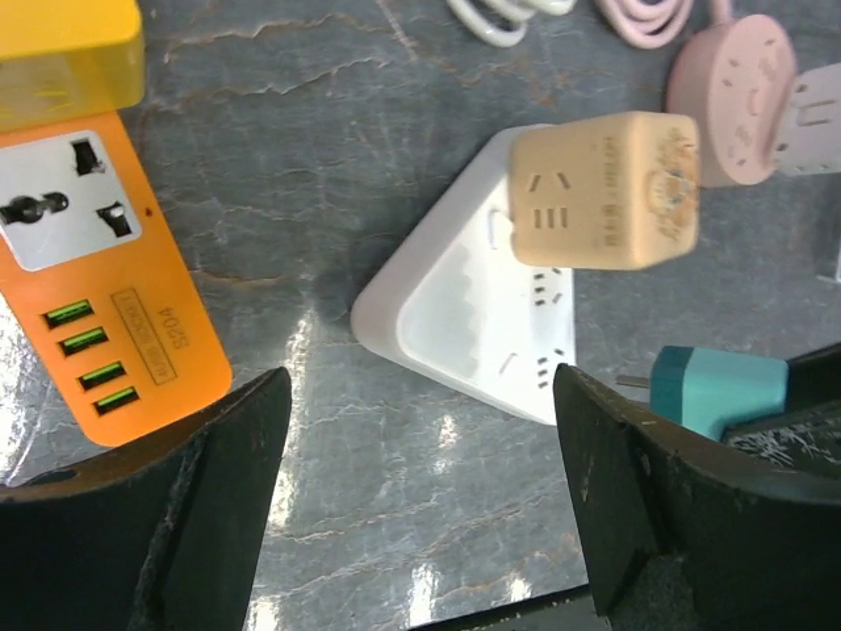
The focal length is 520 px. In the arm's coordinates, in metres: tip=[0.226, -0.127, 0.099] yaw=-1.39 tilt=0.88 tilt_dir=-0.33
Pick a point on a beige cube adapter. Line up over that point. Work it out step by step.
Beige cube adapter: pixel (602, 189)
Where the gripper would land: (318, 334)
Error right in the picture ~ 0.081 m
Error up in the picture ~ 0.058 m
Picture right, in the arm's axes = (cos(yaw), sin(yaw)) = (cos(-1.39), sin(-1.39)) = (0.180, -0.984)
Picture up, in the arm's axes = (-sin(yaw), cos(yaw)) = (0.984, 0.180)
Move = error right * picture right + error up * picture up = 0.081 * (0.180, -0.984) + 0.058 * (0.984, 0.180) = (0.072, -0.069) m
New position = tip + move = (0.226, -0.127) + (0.072, -0.069) = (0.298, -0.196) m
Distance to move = sqrt(0.072**2 + (-0.069)**2) = 0.100 m
Lined up before the move (within 0.02 m)? 0.100 >= 0.02, so no
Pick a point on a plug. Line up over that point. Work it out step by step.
Plug: pixel (707, 391)
Where the gripper would land: (318, 334)
Error right in the picture ~ 0.108 m
Error up in the picture ~ -0.015 m
Picture right, in the arm's axes = (cos(yaw), sin(yaw)) = (cos(-1.39), sin(-1.39)) = (0.180, -0.984)
Picture up, in the arm's axes = (-sin(yaw), cos(yaw)) = (0.984, 0.180)
Move = error right * picture right + error up * picture up = 0.108 * (0.180, -0.984) + (-0.015) * (0.984, 0.180) = (0.005, -0.109) m
New position = tip + move = (0.226, -0.127) + (0.005, -0.109) = (0.231, -0.236) m
Distance to move = sqrt(0.005**2 + (-0.109)**2) = 0.109 m
Lined up before the move (within 0.02 m)? 0.109 >= 0.02, so no
